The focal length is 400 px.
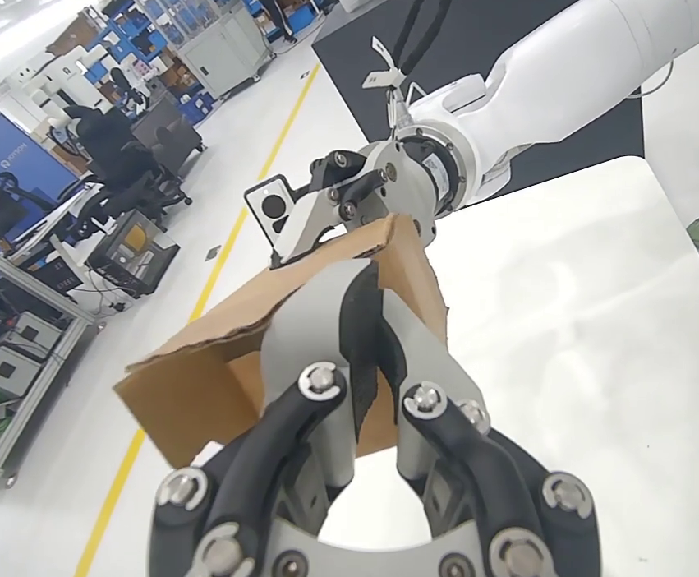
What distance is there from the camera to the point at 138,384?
0.131m

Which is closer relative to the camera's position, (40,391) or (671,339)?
(671,339)

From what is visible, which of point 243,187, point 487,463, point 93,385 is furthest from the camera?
point 243,187

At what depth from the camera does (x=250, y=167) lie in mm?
3420

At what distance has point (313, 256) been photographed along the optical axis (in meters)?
0.181

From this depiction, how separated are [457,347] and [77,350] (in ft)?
10.780

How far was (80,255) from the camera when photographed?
3.092 metres

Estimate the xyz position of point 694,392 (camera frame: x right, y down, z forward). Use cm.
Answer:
(31.8, 9.6, 33.0)

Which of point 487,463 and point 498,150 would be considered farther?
point 498,150

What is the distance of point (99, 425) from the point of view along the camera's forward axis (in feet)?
7.073

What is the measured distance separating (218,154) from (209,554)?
4591 millimetres

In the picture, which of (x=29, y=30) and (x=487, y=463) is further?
(x=29, y=30)

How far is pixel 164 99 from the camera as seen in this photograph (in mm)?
4451

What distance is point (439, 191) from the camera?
10.64 inches

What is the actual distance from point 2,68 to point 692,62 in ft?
27.856

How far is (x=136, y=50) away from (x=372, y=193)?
7774 mm

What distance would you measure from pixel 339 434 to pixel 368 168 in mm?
172

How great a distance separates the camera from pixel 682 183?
3.957 ft

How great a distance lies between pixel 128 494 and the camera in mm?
1708

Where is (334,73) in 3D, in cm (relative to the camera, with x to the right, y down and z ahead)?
(-4.0, -57.3, 105.0)

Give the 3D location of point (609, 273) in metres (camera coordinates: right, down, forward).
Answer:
(0.310, -0.019, 0.447)

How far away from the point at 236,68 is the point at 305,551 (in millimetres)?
6501

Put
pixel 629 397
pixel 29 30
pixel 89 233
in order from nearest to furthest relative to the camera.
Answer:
pixel 629 397
pixel 89 233
pixel 29 30
